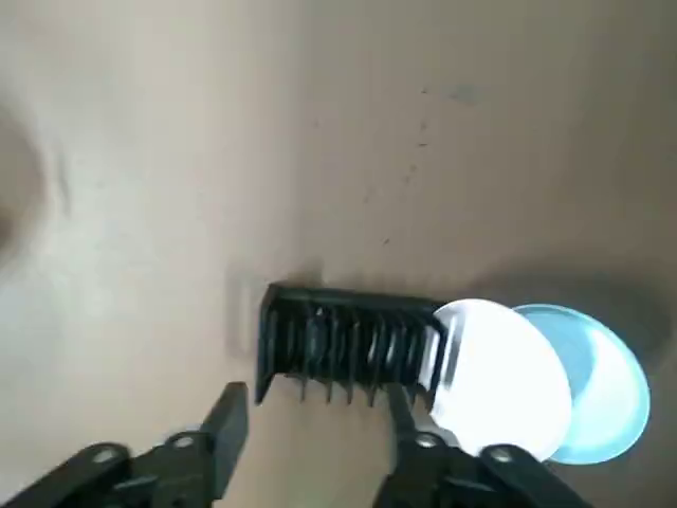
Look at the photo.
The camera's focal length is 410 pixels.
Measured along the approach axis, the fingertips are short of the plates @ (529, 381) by 27.7 cm.
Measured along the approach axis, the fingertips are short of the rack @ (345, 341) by 32.0 cm.
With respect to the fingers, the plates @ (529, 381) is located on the right.
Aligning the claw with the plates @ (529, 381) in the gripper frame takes 21.4 cm to the right and 11.5 cm down.
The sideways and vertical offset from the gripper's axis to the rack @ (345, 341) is 1.4 cm to the right and 8.4 cm down.
